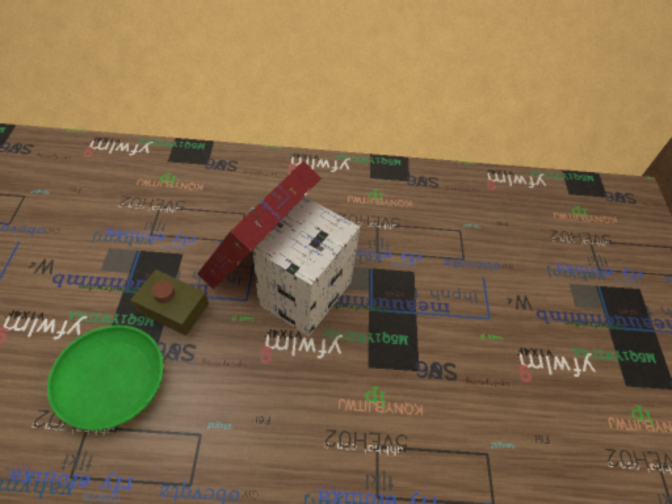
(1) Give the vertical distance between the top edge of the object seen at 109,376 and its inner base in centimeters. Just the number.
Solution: 1.7
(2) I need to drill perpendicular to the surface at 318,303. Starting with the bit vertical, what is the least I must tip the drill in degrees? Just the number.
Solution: 90
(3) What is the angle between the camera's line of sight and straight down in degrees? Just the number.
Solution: 36
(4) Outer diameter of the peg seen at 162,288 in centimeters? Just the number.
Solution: 3.1
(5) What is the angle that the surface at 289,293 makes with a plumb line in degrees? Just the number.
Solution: 0
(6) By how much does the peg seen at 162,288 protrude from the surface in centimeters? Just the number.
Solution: 1.5
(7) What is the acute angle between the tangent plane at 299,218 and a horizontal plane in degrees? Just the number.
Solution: 0
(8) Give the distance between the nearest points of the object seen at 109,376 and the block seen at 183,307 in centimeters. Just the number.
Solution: 2.8
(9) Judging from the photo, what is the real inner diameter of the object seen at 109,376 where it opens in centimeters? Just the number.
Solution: 14.7
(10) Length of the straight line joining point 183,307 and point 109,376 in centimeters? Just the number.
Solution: 13.9
